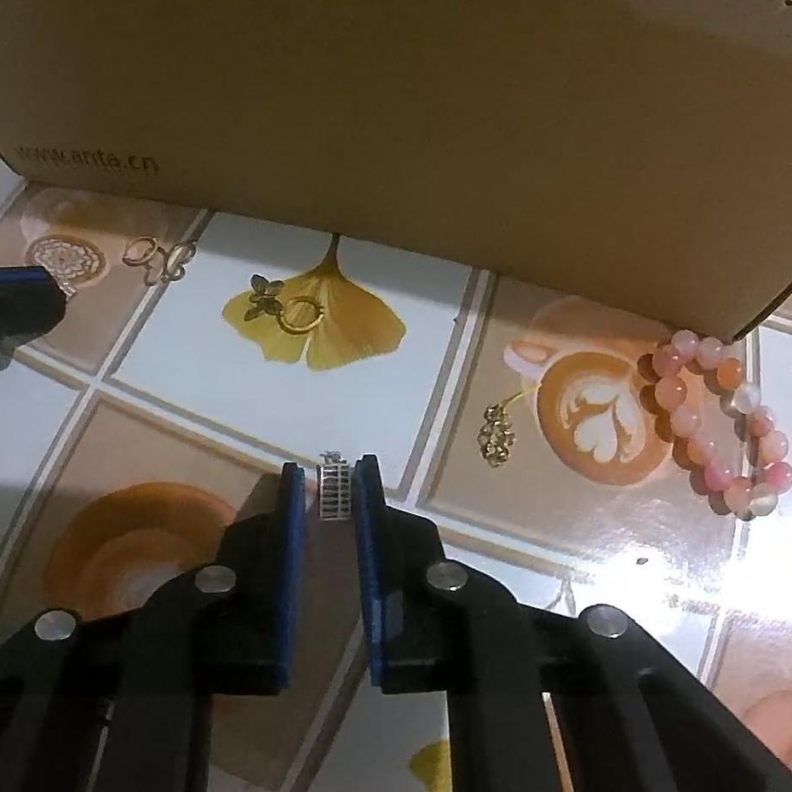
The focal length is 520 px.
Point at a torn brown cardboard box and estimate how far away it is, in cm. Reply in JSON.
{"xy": [416, 87], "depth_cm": 10.4}
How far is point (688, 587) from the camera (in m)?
0.105
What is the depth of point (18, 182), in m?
0.200
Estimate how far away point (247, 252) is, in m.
0.166
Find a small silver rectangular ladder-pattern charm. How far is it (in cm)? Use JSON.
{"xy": [335, 485], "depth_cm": 12.7}
